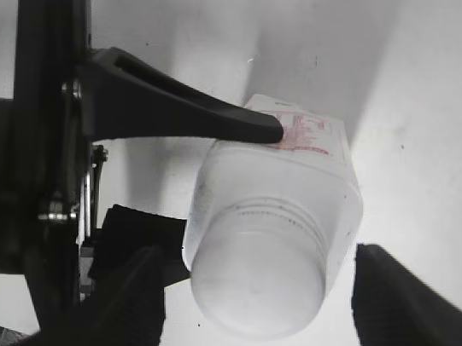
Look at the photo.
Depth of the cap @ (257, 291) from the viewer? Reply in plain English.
Depth: 0.119 meters.
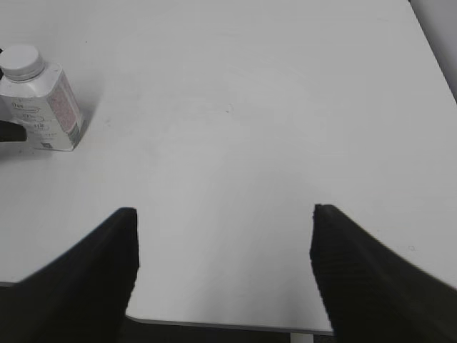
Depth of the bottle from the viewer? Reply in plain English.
Depth: 0.375 meters.
